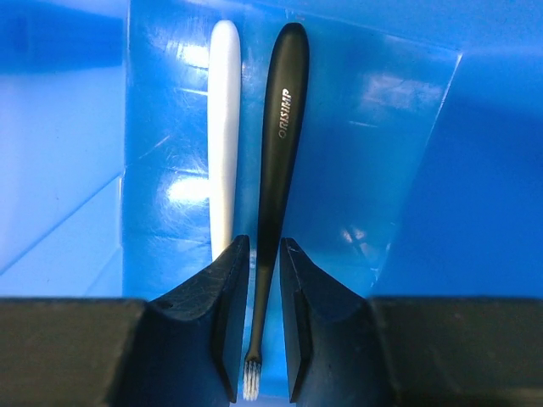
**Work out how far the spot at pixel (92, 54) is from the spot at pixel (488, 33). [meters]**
roughly 0.137 meters

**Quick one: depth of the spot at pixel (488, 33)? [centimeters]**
I'd say 12.0 centimeters.

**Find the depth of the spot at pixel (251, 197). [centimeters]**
14.9 centimeters.

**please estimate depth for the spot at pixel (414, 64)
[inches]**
Looks like 5.0 inches.

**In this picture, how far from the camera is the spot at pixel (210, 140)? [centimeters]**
12.8 centimeters or so.

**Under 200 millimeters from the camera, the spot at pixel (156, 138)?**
yes

